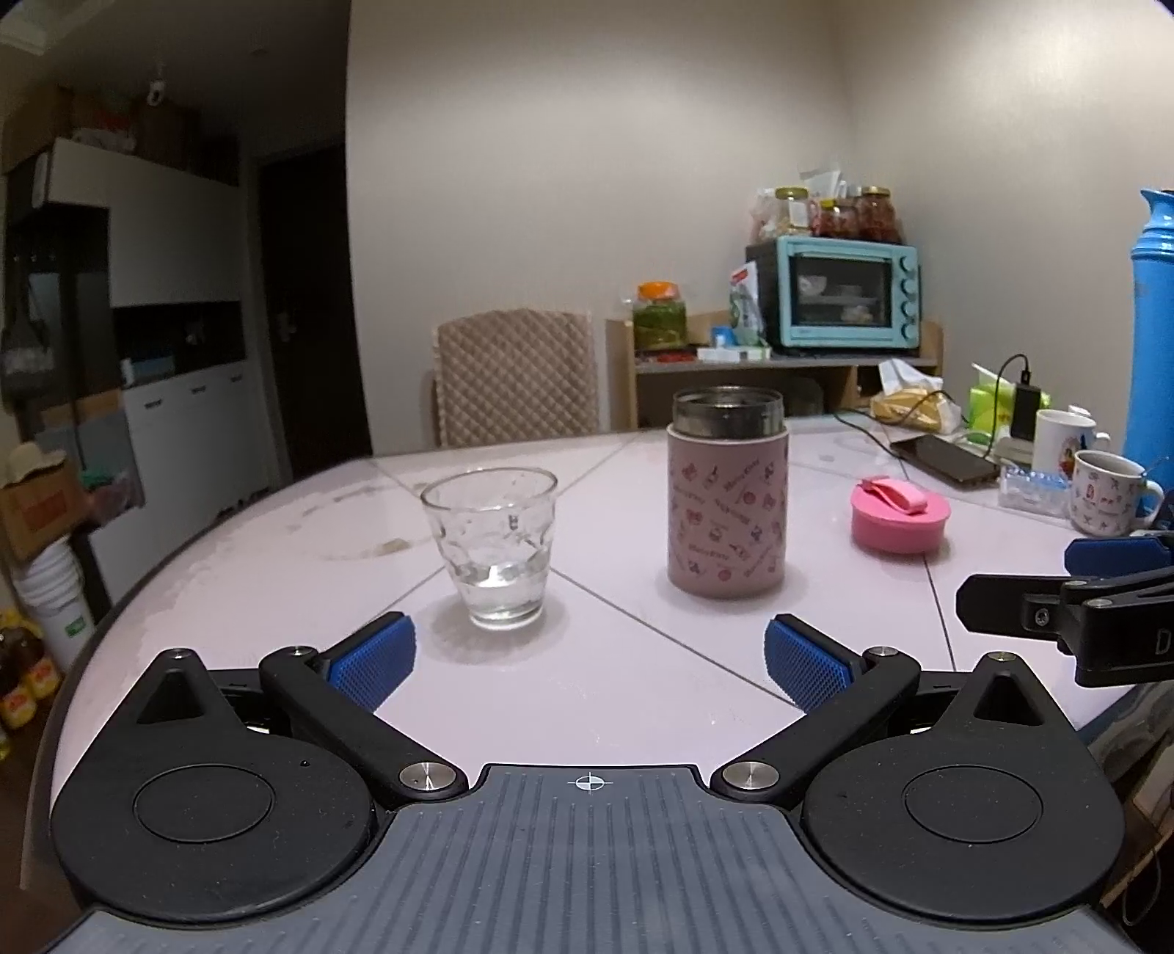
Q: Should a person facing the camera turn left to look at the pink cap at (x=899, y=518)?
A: yes
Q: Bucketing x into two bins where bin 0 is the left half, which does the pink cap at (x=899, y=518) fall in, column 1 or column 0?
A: column 1
